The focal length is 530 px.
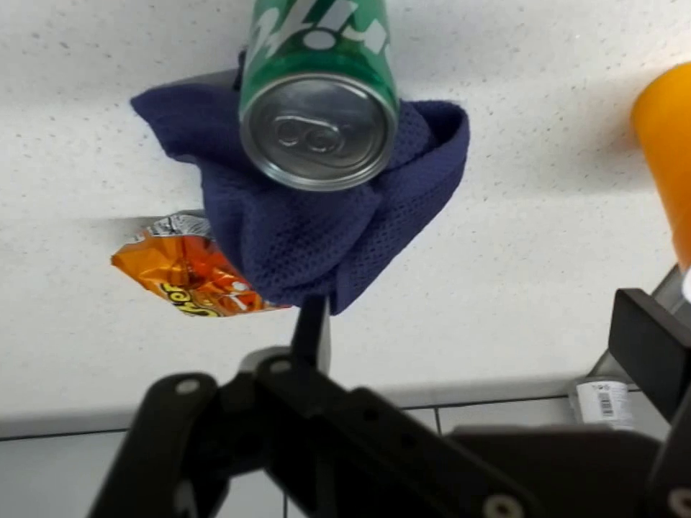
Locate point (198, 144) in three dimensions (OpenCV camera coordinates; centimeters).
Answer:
(-7.8, -6.1, 28.4)

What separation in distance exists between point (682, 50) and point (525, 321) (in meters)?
0.30

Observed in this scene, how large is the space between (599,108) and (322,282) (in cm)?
19.6

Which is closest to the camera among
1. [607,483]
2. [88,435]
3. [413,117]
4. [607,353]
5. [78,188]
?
[607,483]

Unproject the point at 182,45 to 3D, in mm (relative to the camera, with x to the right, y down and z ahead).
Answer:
(-81, -106, 266)

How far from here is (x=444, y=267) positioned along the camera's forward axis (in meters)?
0.44

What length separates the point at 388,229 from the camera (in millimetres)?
280

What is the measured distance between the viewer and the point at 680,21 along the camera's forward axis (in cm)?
26.6

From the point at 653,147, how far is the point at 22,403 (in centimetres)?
67.7

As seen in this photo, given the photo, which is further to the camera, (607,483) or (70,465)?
(70,465)

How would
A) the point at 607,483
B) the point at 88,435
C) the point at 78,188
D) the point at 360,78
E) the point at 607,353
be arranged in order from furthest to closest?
the point at 88,435, the point at 607,353, the point at 78,188, the point at 360,78, the point at 607,483

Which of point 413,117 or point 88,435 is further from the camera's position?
point 88,435

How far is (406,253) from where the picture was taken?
419 mm

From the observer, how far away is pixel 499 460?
0.287ft

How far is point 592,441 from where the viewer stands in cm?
9.2

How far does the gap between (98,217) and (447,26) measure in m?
0.26

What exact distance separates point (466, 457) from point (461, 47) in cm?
24.4

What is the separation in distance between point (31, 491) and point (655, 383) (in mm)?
755

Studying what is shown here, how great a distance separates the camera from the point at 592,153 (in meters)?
0.34

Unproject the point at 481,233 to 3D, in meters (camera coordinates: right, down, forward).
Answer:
(0.106, -0.020, 0.405)

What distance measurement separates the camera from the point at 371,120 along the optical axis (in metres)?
0.18

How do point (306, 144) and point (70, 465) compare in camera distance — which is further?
point (70, 465)

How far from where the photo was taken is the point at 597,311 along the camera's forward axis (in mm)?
519
